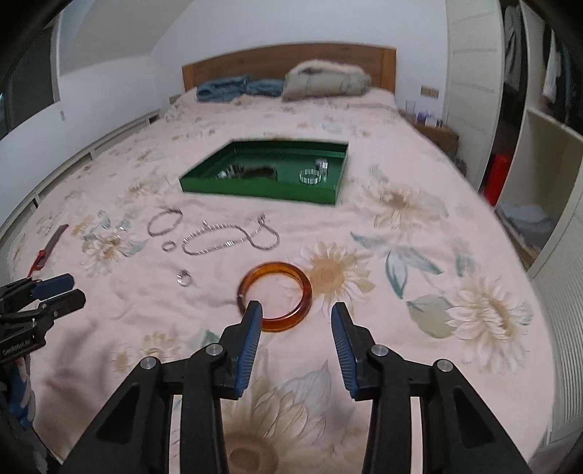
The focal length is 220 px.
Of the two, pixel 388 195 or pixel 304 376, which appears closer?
pixel 304 376

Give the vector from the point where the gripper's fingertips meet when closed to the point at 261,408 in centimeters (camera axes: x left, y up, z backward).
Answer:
(2.9, -8.9, -1.3)

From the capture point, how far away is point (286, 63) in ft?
4.384

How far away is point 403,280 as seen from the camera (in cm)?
21.8

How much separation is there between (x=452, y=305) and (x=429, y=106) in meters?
1.977

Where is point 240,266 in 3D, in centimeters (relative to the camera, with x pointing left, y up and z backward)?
(6.4, -2.1, -25.3)

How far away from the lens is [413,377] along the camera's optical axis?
6.3cm

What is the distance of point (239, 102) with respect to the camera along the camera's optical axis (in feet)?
4.205

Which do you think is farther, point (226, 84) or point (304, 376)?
point (226, 84)

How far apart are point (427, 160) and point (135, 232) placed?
65.7 centimetres

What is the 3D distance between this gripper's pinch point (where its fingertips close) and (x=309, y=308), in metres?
0.080

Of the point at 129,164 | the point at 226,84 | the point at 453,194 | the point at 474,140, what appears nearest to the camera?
the point at 453,194

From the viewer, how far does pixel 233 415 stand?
13.8 centimetres

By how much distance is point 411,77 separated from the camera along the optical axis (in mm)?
1236

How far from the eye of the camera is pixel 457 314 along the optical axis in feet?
0.588

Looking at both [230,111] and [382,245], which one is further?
[230,111]

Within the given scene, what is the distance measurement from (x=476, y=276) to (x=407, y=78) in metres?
1.877

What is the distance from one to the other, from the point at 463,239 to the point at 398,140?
0.469 metres

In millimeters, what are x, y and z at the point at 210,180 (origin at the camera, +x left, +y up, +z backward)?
(152, 120, -361)

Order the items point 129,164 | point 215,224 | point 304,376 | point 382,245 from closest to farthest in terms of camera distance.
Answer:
1. point 304,376
2. point 382,245
3. point 215,224
4. point 129,164

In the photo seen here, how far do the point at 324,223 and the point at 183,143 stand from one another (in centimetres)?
69.6

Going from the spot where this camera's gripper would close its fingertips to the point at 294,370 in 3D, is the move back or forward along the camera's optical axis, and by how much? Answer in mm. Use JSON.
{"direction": "forward", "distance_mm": 37}

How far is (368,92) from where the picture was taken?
115.3 centimetres

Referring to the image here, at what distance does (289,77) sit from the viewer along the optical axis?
1146 mm

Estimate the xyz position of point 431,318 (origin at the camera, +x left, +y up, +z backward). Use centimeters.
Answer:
(-13.0, -6.8, -18.2)

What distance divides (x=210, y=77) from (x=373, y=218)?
2088mm

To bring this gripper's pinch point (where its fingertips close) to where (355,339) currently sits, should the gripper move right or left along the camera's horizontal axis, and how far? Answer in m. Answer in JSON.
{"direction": "right", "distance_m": 0.023}
